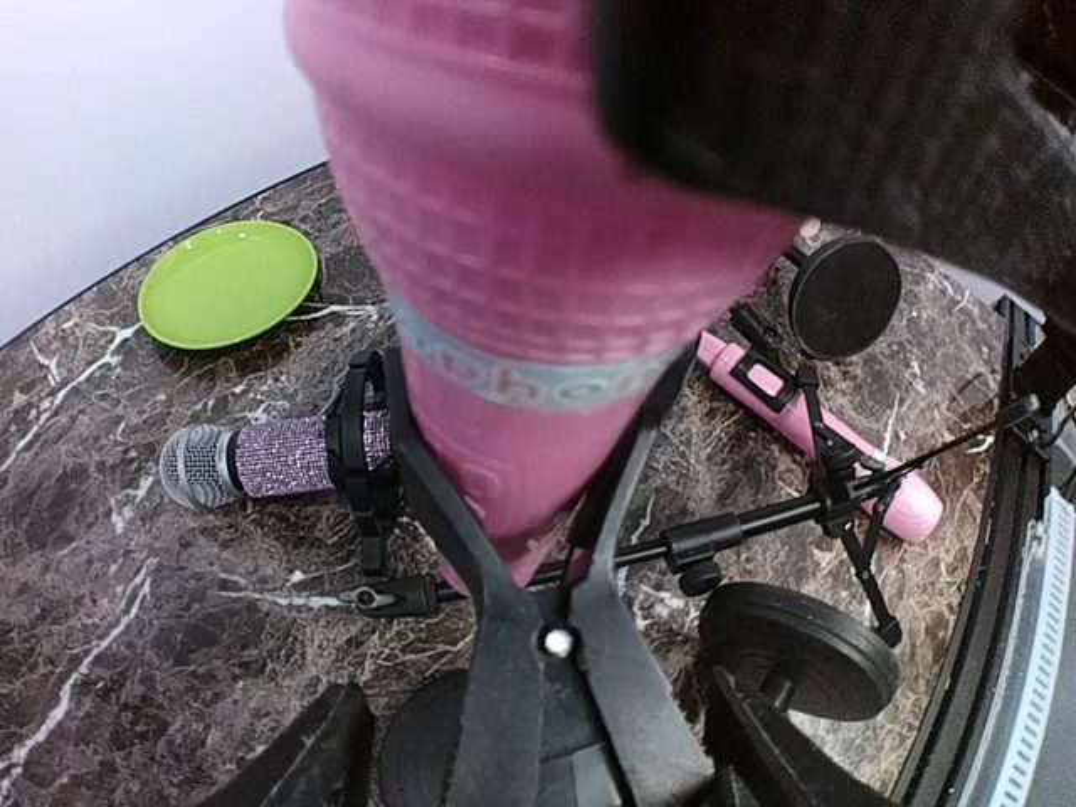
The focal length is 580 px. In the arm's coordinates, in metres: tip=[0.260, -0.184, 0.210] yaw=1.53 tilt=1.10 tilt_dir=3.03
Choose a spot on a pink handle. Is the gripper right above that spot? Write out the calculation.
Pink handle: at (917, 508)
Where the gripper would land: (480, 766)
Gap right in the image: about 0.285 m
Gap up in the image: about 0.132 m
Image right, in the arm's axes = (cos(yaw), sin(yaw)) = (cos(1.53), sin(1.53)) = (0.041, 0.999)
Image up, in the arm's axes = (-sin(yaw), cos(yaw)) = (-0.999, 0.041)
Move = gap right * image right + gap up * image up = 0.285 * (0.041, 0.999) + 0.132 * (-0.999, 0.041) = (-0.120, 0.290) m
Goal = tip + move = (0.260, -0.184) + (-0.120, 0.290) = (0.140, 0.106) m
Distance to move = sqrt((-0.120)^2 + 0.290^2) = 0.314 m
Lined up (within 0.02 m)? 0.314 >= 0.02, so no
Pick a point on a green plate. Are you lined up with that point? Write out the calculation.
Green plate: at (229, 281)
Where the gripper would land: (480, 766)
Gap right in the image: about -0.217 m
Gap up in the image: about 0.321 m
Image right, in the arm's axes = (cos(yaw), sin(yaw)) = (cos(1.53), sin(1.53)) = (0.041, 0.999)
Image up, in the arm's axes = (-sin(yaw), cos(yaw)) = (-0.999, 0.041)
Move = gap right * image right + gap up * image up = -0.217 * (0.041, 0.999) + 0.321 * (-0.999, 0.041) = (-0.330, -0.204) m
Goal = tip + move = (0.260, -0.184) + (-0.330, -0.204) = (-0.070, -0.388) m
Distance to move = sqrt((-0.330)^2 + (-0.204)^2) = 0.388 m
Lined up (within 0.02 m)? 0.388 >= 0.02, so no
